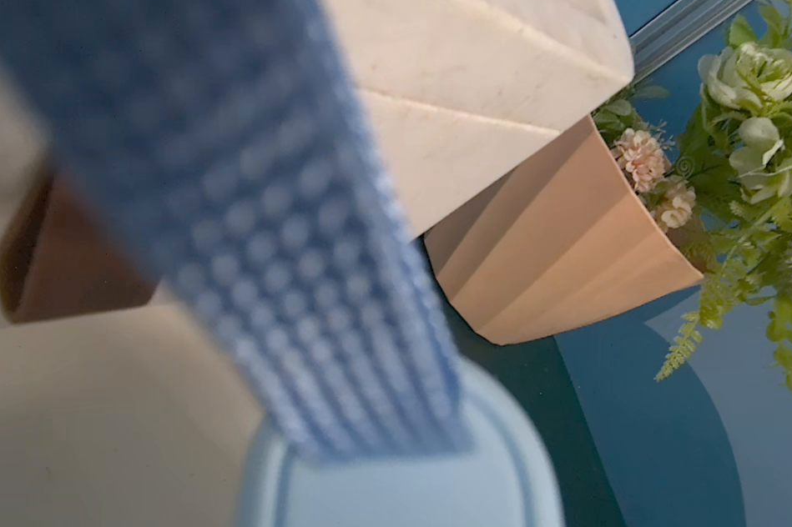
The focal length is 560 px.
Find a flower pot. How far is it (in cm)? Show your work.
Position in the image: (553, 250)
Opposite edges: (468, 323), (639, 201)
Size in pixels = sqrt((639 - 468)^2 + (323 - 201)^2) = 210 px
True size ≈ 16.3 cm
Depth = focal length * true size / size in pixels = 560 * 16.3 / 210 = 43.5 cm
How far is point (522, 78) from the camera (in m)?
0.109
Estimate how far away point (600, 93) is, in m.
0.141
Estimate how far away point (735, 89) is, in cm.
35.8
